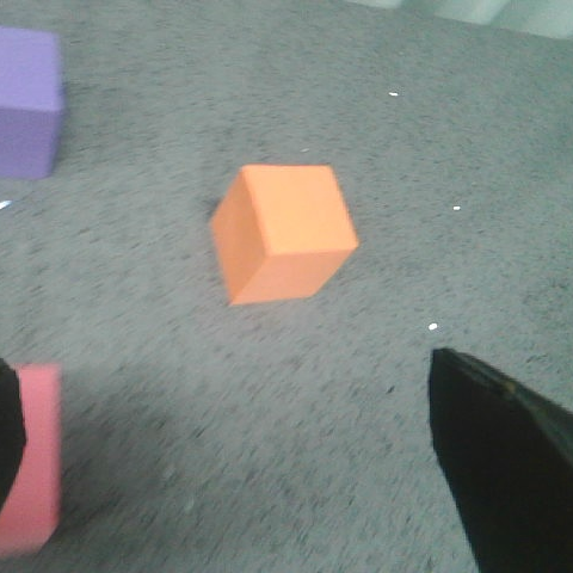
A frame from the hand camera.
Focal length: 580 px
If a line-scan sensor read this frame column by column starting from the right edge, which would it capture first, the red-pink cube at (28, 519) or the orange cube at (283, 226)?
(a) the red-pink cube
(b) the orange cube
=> (b)
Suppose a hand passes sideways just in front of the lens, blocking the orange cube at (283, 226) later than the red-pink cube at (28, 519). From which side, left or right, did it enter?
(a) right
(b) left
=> (b)
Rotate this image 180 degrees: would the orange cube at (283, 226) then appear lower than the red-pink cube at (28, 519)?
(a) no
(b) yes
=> (b)
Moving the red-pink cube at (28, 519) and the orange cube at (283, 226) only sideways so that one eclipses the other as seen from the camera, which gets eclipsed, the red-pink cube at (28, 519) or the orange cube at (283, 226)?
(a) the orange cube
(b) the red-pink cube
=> (a)
